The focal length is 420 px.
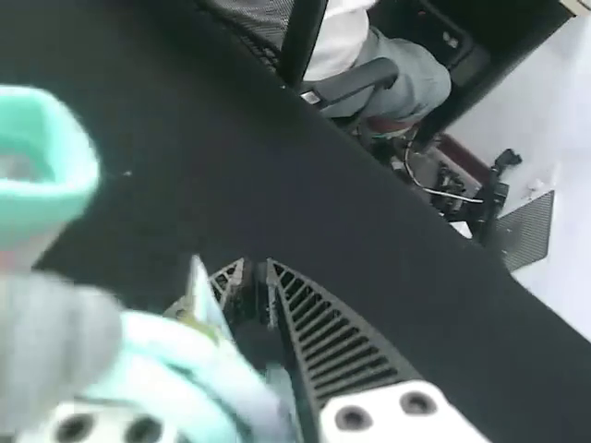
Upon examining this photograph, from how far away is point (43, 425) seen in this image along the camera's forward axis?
0.072m

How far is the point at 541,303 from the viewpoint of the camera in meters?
0.433

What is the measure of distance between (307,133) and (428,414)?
353 millimetres

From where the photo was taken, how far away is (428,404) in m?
0.080

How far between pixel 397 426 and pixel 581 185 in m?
1.279

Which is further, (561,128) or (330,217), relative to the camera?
(561,128)

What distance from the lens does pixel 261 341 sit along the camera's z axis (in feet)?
0.946

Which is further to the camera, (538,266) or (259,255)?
(538,266)

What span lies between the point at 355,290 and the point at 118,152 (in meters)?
0.213

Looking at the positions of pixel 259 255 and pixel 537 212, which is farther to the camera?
pixel 537 212

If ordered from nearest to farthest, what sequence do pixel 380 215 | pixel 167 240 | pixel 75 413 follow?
pixel 75 413, pixel 167 240, pixel 380 215

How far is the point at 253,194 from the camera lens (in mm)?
347

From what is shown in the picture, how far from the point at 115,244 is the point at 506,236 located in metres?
1.232

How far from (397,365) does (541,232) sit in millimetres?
1221

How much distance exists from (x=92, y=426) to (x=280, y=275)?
0.066m

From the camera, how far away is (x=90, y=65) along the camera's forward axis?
1.122 ft

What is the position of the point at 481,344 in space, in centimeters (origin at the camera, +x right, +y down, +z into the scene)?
(16.9, 11.4, 37.2)

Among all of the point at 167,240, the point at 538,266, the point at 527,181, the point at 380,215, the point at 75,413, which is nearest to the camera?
the point at 75,413

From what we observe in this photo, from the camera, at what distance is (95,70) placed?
0.342 meters

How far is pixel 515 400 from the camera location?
0.358 metres

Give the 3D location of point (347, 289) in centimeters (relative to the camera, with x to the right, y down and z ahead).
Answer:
(4.7, 6.0, 34.0)

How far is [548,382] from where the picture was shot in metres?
0.384

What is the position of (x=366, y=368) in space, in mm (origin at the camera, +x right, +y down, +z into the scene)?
(16, 33, 90)
